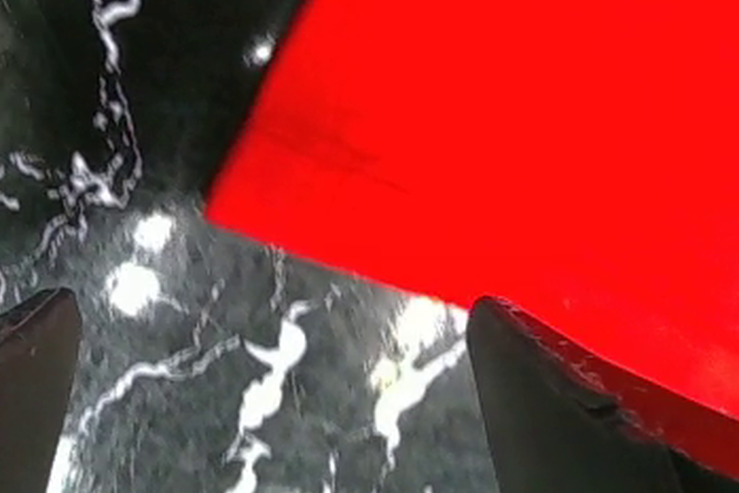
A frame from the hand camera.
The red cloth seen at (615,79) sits 0.087 meters from the gripper's fingertips.
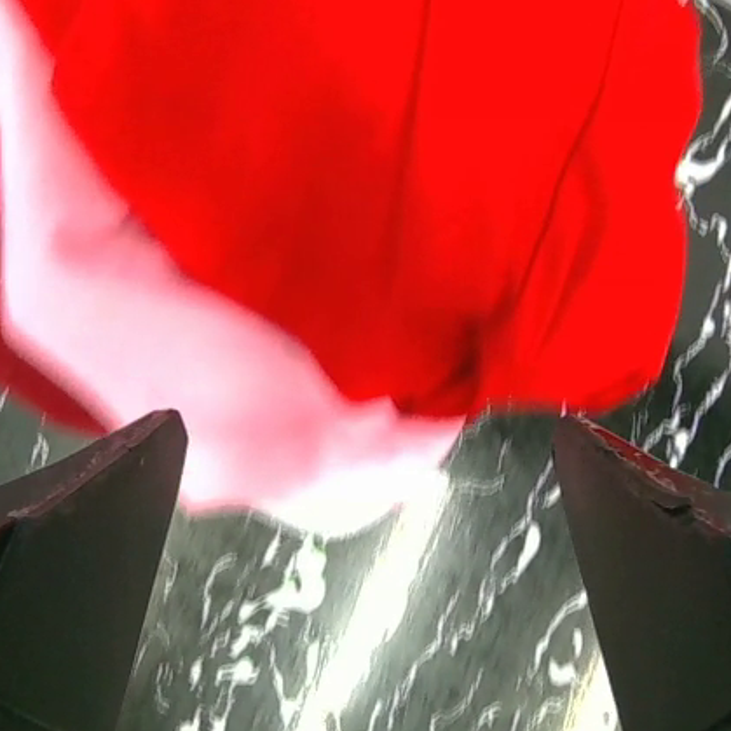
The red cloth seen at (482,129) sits 0.078 meters from the gripper's fingertips.
